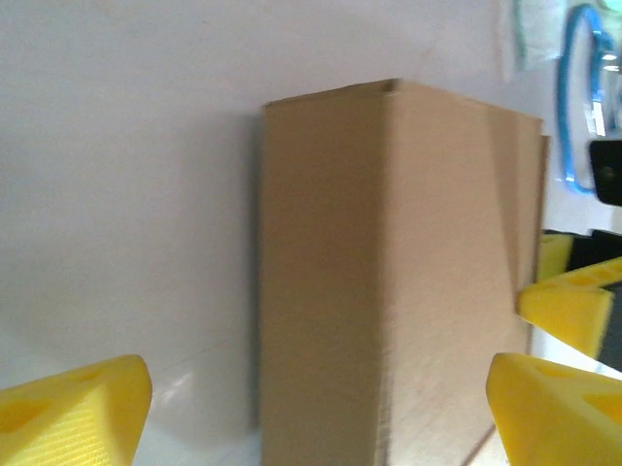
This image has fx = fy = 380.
The paper box at pixel (389, 273) has a depth from the camera of 10.3cm.
The distance of the paper box at pixel (389, 273) from the spot at (413, 222) is about 1.7cm.
Given the spot at (530, 129) and the spot at (311, 72), the farther one from the lens is the spot at (530, 129).
